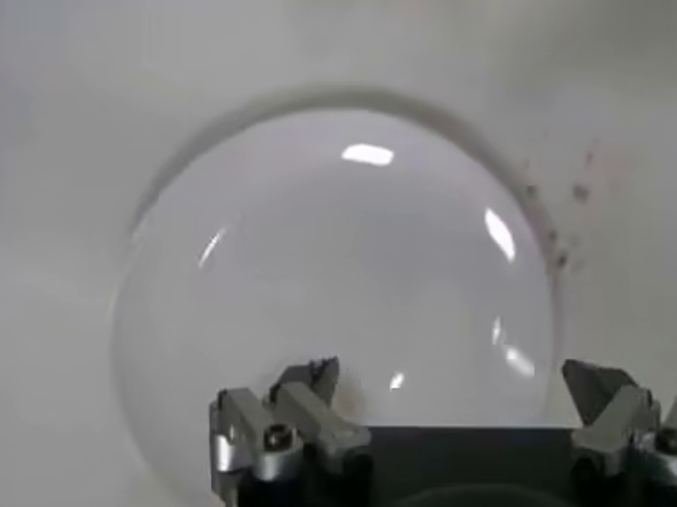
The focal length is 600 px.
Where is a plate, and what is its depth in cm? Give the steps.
Pixel: (331, 296)
Edges: (113, 325), (537, 245)
Size in the image = √((537 - 113)² + (325 - 245)²) = 431 px
True size ≈ 32.4 cm
Distance from the camera = focal length · true size / size in the image = 600 · 32.4 / 431 = 45.1 cm
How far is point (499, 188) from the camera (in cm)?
48.9
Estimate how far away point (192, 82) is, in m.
0.444
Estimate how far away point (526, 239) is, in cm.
49.1
